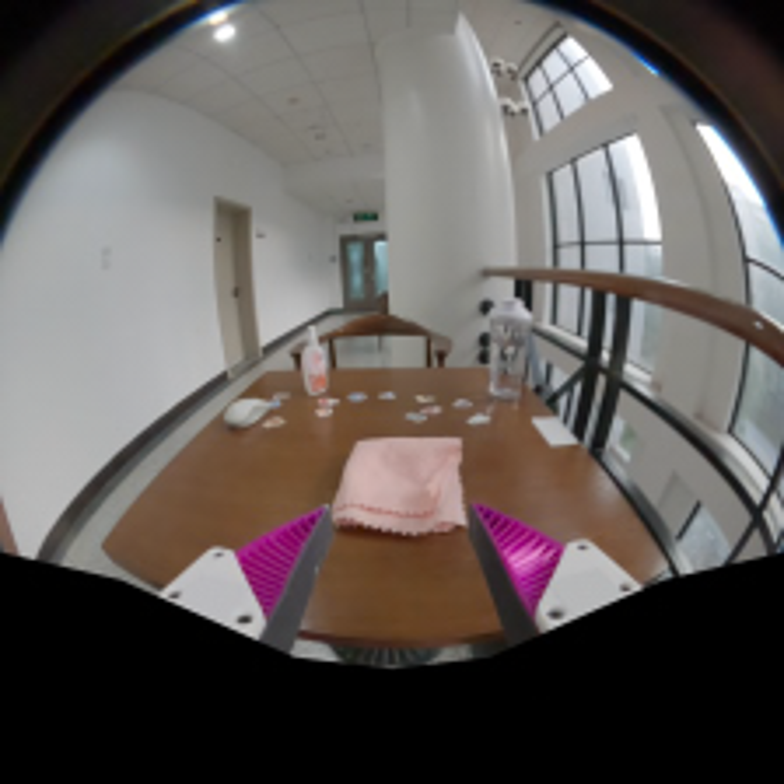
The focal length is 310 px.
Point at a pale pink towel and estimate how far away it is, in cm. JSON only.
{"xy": [397, 484], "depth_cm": 36.7}
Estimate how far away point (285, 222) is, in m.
4.440
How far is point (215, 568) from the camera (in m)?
0.078
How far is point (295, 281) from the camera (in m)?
5.148
